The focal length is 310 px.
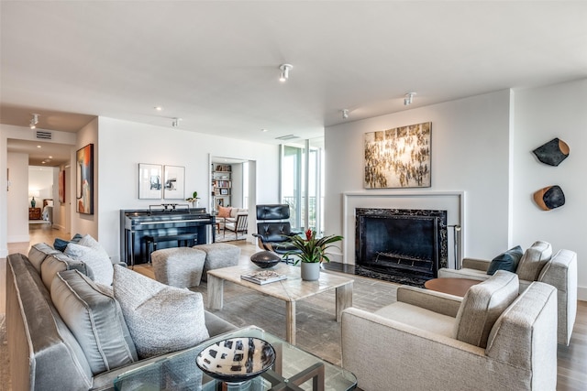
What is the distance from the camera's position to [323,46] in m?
2.79

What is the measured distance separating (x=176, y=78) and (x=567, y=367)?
4.37m

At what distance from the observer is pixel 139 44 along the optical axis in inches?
109

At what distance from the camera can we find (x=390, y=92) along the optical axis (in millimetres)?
4000

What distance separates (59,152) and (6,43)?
6771 mm

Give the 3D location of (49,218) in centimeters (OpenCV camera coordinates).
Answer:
(-1038, 97, 1323)

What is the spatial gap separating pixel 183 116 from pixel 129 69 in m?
2.03

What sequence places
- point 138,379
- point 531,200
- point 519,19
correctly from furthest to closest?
point 531,200
point 519,19
point 138,379

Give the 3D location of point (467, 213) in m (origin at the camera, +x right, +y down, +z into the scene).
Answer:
(2.35, 0.25, 4.21)

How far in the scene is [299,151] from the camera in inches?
339

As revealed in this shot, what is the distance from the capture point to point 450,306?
2.18m

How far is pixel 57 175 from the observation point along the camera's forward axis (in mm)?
11766

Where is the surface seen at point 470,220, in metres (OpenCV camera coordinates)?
(2.37, 0.33, 4.18)

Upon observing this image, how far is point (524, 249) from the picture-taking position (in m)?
3.94

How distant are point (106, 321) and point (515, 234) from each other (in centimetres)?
454

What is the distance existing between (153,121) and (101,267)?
3.65m

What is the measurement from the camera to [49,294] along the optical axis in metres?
1.56

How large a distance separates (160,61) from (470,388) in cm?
352

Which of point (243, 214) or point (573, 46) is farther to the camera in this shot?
point (243, 214)

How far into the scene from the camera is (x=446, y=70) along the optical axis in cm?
330

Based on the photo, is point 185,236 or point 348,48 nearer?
point 348,48

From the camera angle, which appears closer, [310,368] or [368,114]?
[310,368]

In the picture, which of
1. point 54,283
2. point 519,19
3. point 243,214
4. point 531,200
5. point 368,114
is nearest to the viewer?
point 54,283
